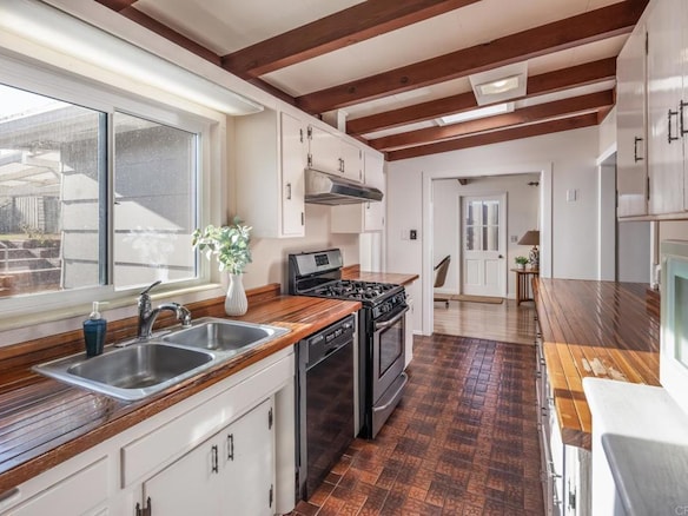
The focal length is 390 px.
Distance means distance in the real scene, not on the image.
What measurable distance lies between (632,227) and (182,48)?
4331 mm

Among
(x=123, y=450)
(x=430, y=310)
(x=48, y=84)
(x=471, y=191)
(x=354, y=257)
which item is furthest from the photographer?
(x=471, y=191)

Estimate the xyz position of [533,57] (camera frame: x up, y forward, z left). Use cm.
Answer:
(119, 230, -112)

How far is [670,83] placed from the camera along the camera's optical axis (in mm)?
1230

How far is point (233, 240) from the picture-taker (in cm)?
203

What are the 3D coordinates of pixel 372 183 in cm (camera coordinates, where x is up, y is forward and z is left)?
(73, 378, -28)

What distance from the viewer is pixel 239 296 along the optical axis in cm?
213

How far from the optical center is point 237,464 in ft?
4.86

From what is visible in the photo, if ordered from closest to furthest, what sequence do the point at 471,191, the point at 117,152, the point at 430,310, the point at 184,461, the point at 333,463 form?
the point at 184,461
the point at 117,152
the point at 333,463
the point at 430,310
the point at 471,191

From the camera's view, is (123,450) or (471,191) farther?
(471,191)

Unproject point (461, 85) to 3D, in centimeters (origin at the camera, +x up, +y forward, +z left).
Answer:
(137, 308, -93)

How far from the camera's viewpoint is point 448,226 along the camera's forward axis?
765 cm

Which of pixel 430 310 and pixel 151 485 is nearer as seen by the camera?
pixel 151 485

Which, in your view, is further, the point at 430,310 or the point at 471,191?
the point at 471,191

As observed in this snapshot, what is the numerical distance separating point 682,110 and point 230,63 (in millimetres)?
2054

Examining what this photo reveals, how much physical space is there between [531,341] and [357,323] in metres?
3.14

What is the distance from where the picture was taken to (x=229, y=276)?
2.35 metres

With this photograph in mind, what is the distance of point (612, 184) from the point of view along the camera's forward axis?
3978 mm

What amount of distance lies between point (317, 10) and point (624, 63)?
153 centimetres

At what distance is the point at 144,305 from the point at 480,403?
8.17ft

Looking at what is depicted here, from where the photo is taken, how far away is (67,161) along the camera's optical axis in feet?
5.39

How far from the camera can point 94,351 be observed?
4.81 feet

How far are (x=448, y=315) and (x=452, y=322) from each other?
0.46 metres
